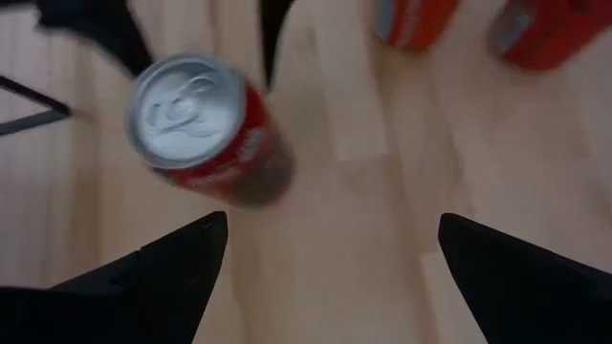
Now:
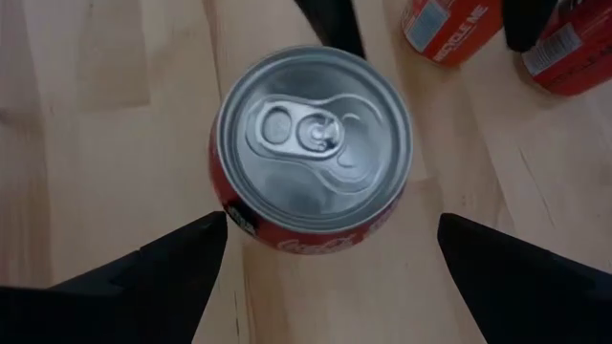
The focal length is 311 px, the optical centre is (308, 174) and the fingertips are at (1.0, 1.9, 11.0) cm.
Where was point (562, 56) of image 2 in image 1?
[518, 33]
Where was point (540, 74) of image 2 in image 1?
[506, 52]
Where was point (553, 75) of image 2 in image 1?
[519, 52]
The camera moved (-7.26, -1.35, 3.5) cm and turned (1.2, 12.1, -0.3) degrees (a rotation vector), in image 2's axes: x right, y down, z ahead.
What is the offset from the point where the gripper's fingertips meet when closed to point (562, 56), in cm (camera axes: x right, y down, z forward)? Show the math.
Same point in image 1: (518, 33)
Lens distortion: small
Corrected for the turn = (518, 33) rotated by (-1.2, -12.1, 0.3) degrees = (433, 56)
Parallax in x = 433 - 562 = -129 px
Pixels from centre = 433 - 308 = 125 px
Depth = (focal length × move right - pixels from centre × move ahead) / parallax = (311 × (-7.26) - 125 × 3.5) / (-129) = (-2257.86 - 437.5) / (-129) = -2695.36 / (-129) = 20.9 cm
Right of the camera ≈ 17.4 cm
Down from the camera ≈ -8.1 cm
Offset = (right, down, depth) - fingertips = (17.4, -8.1, 20.9) - (1.0, 1.9, 11.0) = (16.4, -10.0, 9.9) cm
Would the fingertips close on that exact spot? no
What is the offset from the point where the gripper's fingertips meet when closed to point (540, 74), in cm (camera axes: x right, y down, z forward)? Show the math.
Same point in image 1: (506, 52)
Lens distortion: small
Corrected for the turn = (506, 52) rotated by (-1.2, -12.1, 0.3) degrees = (423, 72)
Parallax in x = 423 - 540 = -117 px
Pixels from centre = 423 - 308 = 115 px
Depth = (focal length × move right - pixels from centre × move ahead) / parallax = (311 × (-7.26) - 115 × 3.5) / (-117) = (-2257.86 - 402.5) / (-117) = -2660.36 / (-117) = 22.7 cm
Right of the camera ≈ 17.3 cm
Down from the camera ≈ -7.5 cm
Offset = (right, down, depth) - fingertips = (17.3, -7.5, 22.7) - (1.0, 1.9, 11.0) = (16.3, -9.4, 11.7) cm
Would the fingertips close on that exact spot? no
